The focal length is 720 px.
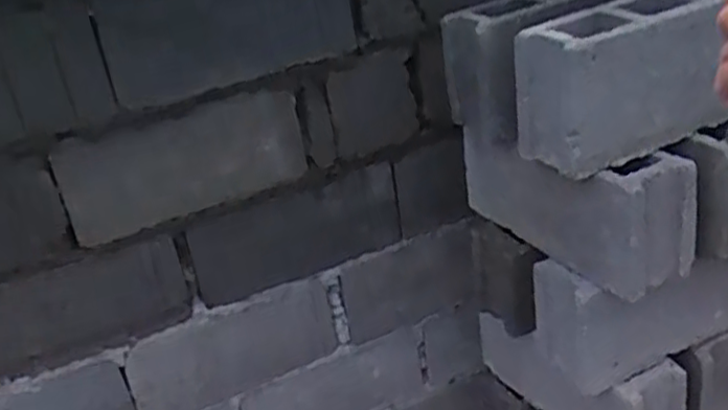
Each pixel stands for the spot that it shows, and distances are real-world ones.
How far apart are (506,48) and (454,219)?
0.477 m

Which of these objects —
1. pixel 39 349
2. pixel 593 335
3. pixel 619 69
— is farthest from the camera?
pixel 39 349

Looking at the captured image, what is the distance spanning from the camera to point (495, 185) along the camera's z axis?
45.70 inches

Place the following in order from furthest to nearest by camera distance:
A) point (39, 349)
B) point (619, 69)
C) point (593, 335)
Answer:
point (39, 349), point (593, 335), point (619, 69)

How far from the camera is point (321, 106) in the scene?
4.049 ft

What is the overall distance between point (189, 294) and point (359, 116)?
1.422 ft

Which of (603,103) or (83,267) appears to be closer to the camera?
(603,103)

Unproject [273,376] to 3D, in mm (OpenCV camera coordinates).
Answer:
(-179, 339, 1435)

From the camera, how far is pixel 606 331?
1073mm

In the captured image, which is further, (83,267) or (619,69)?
(83,267)

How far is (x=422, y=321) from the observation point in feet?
5.051

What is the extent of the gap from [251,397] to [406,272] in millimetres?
395

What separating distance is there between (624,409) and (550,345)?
14.7 cm

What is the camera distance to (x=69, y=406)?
4.148 ft

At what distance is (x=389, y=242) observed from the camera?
1.419 m

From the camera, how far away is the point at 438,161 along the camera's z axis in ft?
4.515

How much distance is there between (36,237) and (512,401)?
92.2 centimetres

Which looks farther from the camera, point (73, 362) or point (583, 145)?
point (73, 362)

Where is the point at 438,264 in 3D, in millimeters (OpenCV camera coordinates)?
(155, 122, 1497)

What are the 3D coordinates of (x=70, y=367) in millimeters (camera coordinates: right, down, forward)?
(-501, 278, 1238)

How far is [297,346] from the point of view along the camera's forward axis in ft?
4.692

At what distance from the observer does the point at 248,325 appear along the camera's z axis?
135.9cm

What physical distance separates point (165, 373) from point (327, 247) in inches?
14.82
